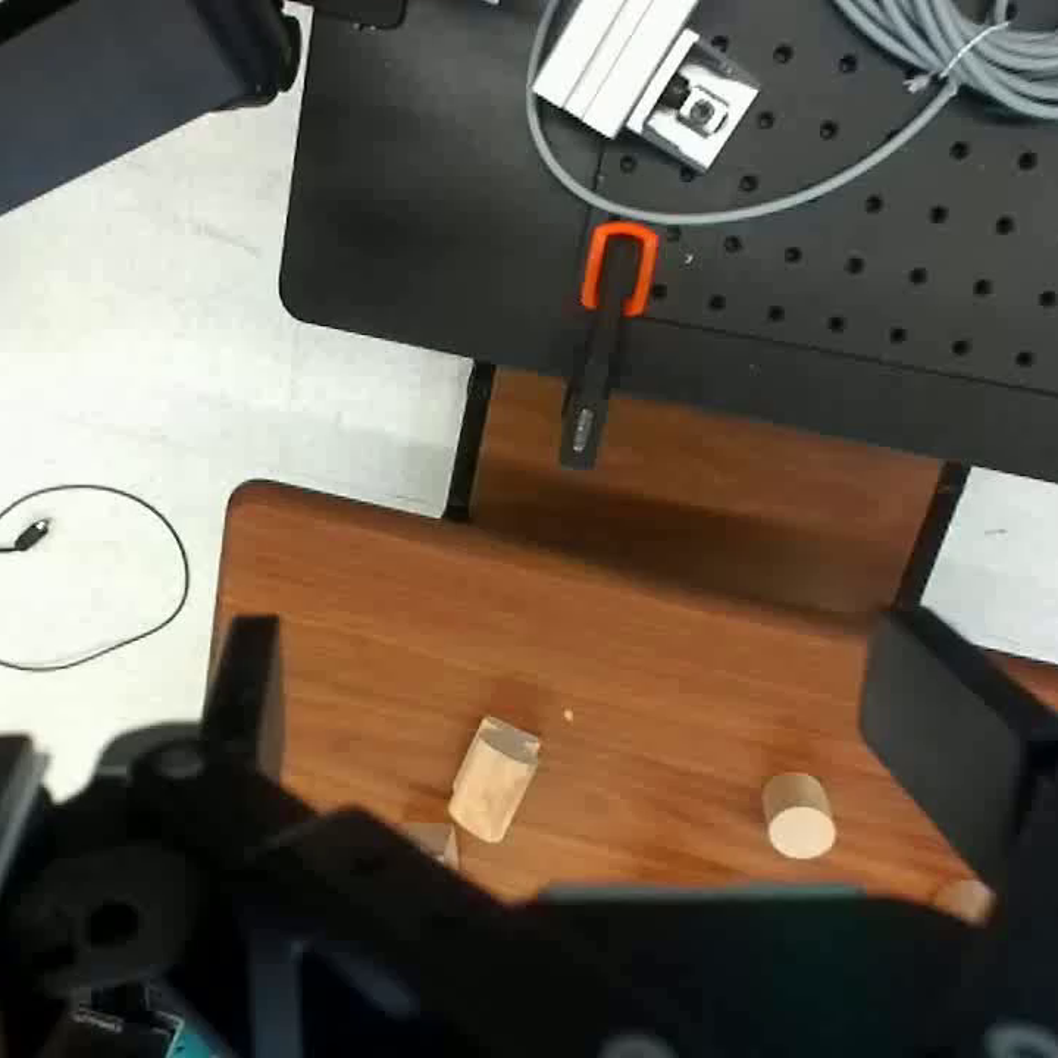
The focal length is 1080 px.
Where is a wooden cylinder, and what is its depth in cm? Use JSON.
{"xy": [798, 817], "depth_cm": 50.4}
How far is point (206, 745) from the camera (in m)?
0.12
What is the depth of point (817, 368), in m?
0.47
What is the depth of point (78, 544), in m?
1.52
